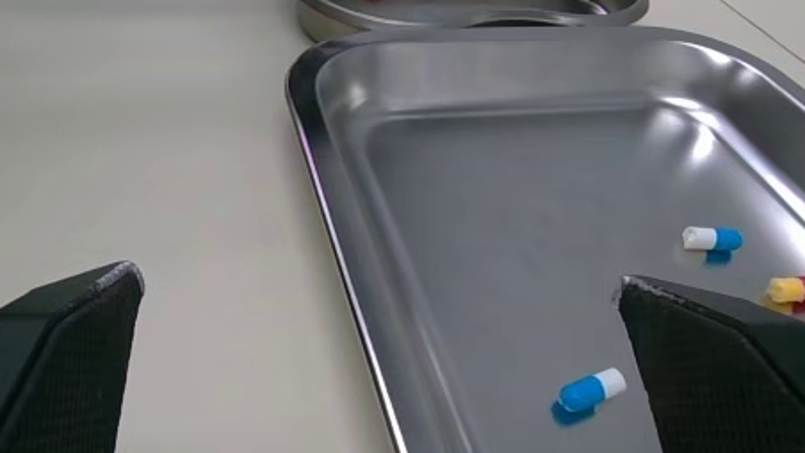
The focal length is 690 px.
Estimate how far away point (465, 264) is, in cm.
22.5
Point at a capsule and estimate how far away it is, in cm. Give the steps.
Pixel: (695, 239)
Endpoints: (683, 238), (741, 238)
Span in pixels = 741 - 683 = 58 px
Real span ≈ 2.1 cm
Depth = focal length × real span / span in pixels = 690 × 2.1 / 58 = 25.0 cm
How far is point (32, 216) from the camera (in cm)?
22.2
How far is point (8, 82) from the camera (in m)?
0.276
